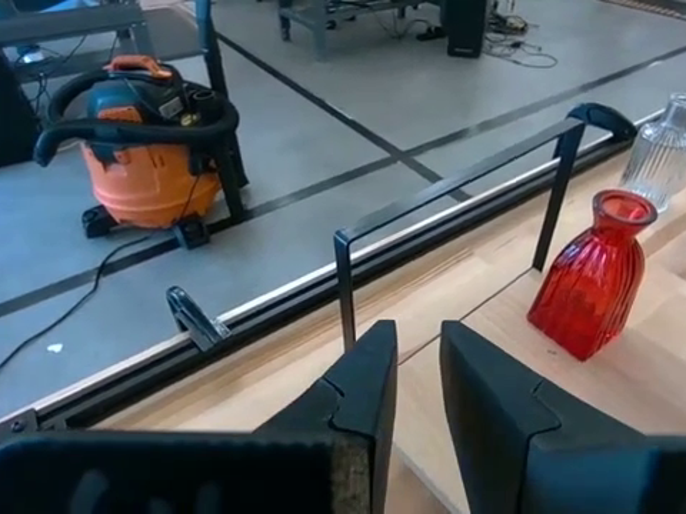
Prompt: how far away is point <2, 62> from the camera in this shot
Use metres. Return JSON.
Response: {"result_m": 2.174}

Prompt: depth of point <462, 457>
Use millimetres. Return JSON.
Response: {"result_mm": 85}

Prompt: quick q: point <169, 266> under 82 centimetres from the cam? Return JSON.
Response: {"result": false}

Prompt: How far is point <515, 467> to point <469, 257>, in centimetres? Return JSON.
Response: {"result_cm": 42.2}

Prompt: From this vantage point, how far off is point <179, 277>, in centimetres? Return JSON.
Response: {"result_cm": 173.7}

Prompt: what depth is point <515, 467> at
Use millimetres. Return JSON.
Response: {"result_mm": 62}

